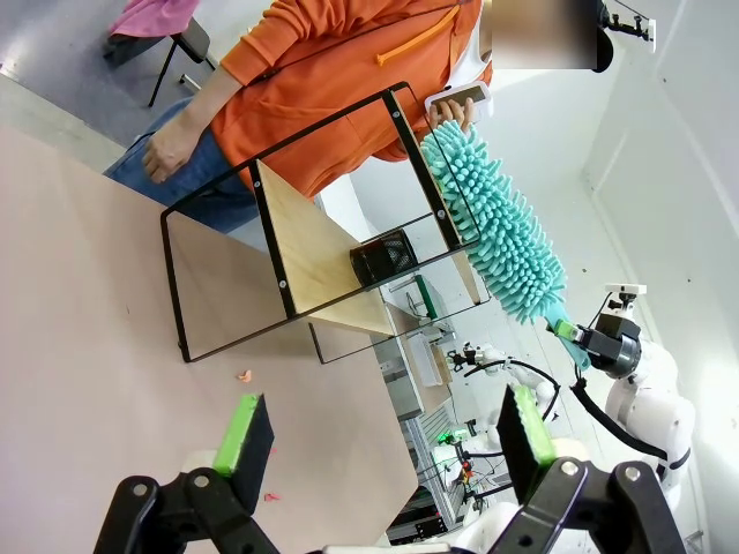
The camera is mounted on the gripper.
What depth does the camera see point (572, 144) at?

about 2.688 m

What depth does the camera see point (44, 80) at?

about 0.977 m

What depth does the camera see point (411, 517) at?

about 1.908 m

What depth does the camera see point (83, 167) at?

about 0.378 m

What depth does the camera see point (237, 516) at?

about 0.082 m

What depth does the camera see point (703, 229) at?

about 1.826 m

